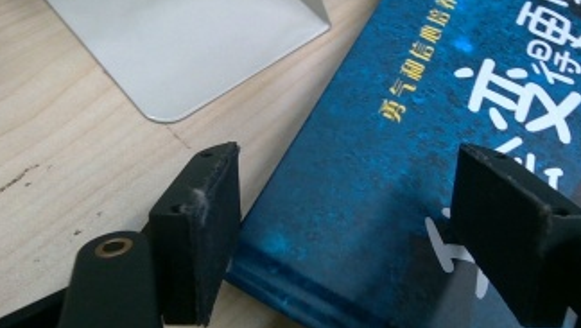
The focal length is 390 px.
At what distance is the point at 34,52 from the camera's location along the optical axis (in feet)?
0.470

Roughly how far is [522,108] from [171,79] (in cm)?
12.6

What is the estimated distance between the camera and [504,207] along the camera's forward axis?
0.076 metres

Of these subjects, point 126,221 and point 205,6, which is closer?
point 126,221

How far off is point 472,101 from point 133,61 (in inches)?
4.84

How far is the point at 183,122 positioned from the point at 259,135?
0.027m

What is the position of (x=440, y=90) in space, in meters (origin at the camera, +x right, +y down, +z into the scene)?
(0.052, -0.026, 0.131)

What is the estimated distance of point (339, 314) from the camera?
0.109m

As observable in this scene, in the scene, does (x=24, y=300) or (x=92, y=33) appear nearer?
(x=24, y=300)

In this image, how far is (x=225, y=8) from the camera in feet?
0.537

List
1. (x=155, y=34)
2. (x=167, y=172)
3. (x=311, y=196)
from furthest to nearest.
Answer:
(x=155, y=34)
(x=167, y=172)
(x=311, y=196)

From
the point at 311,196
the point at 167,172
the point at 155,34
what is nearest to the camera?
the point at 311,196

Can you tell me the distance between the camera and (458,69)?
0.138 metres

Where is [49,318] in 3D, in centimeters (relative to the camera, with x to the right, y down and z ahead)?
(-3.7, 2.4, 6.4)

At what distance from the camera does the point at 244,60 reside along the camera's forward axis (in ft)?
0.503

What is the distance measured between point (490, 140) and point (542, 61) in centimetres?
5.5

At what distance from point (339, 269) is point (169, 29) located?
114 mm

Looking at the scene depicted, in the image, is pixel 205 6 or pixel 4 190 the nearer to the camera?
pixel 4 190

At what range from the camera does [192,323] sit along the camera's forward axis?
0.073 meters

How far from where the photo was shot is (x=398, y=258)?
0.315 feet

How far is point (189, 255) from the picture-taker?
69mm

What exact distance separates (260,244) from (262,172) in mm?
37

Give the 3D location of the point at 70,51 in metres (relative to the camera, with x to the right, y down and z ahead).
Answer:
(-0.081, -0.042, 0.146)
